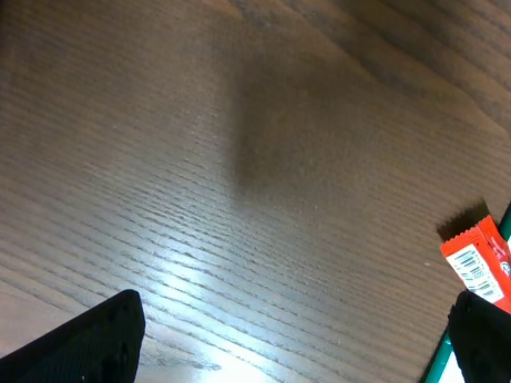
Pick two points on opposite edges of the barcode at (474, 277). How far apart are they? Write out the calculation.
Real span ≈ 1.5 cm
Endpoints: (465, 284), (488, 268)
Span in pixels = √((488 − 465)² + (284 − 268)²) = 28 px
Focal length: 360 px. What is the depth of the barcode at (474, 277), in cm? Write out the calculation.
Distance from the camera = focal length × real span ÷ span in pixels = 360 × 1.5 ÷ 28 = 19.3 cm
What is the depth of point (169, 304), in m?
0.200
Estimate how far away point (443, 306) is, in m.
0.209
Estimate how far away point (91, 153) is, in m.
0.189
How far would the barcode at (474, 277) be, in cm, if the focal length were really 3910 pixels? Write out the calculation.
Distance from the camera = focal length × real span ÷ span in pixels = 3910 × 1.5 ÷ 28 = 209.5 cm
